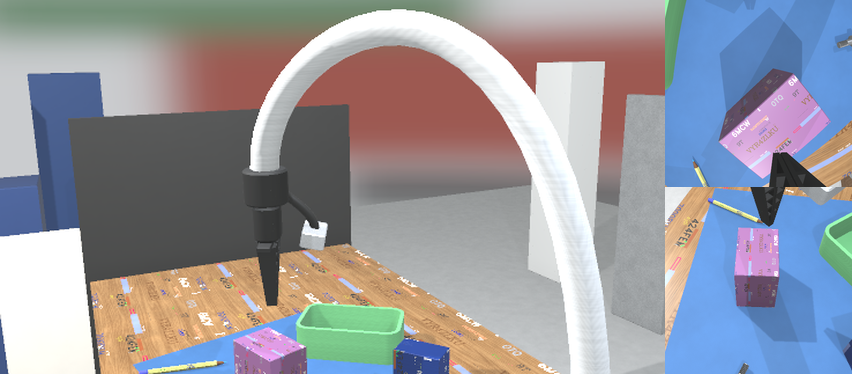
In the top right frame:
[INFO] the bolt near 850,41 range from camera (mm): 230
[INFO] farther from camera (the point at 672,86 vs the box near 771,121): point at 672,86
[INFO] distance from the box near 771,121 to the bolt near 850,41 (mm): 190
